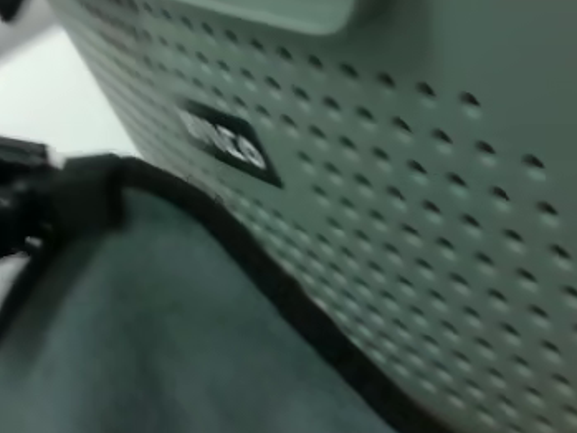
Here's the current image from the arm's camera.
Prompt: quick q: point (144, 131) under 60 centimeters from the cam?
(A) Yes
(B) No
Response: A

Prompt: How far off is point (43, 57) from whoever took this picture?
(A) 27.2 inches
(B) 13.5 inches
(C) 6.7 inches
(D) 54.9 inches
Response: A

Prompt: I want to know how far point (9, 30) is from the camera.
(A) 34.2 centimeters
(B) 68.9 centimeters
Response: B

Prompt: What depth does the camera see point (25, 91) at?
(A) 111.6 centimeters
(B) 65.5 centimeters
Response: B

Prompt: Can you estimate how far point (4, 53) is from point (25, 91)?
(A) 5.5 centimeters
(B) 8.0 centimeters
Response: A

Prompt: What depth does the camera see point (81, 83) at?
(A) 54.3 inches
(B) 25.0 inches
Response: B

